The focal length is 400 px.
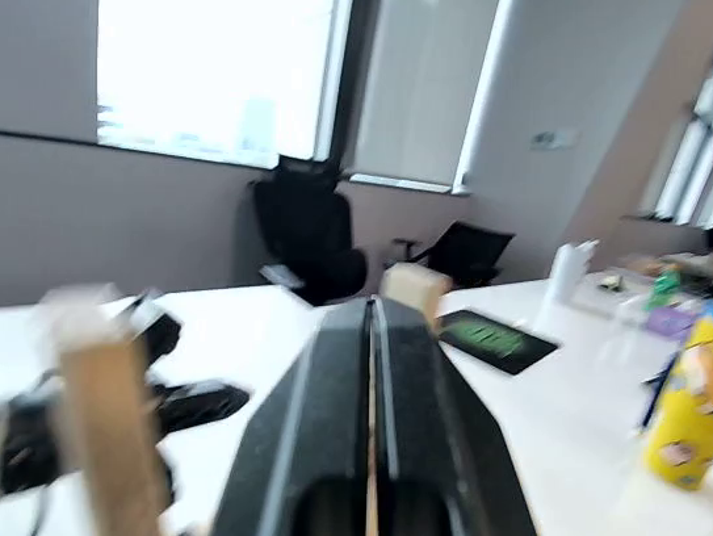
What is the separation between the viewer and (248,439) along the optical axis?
6.0 centimetres

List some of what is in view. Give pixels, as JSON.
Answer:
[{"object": "leg", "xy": [113, 422]}]

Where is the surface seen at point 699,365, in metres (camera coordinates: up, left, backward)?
(-0.110, -0.386, -0.437)

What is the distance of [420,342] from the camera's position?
0.073 m

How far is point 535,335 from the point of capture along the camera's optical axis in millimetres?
959

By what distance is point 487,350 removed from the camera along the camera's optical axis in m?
0.823

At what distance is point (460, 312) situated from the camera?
1.052 m

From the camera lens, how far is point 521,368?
2.492 feet

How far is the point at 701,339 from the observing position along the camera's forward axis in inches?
17.36

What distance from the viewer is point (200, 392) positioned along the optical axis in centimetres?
29.5

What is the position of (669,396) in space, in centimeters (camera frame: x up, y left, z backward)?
(-15.5, -37.7, -46.7)
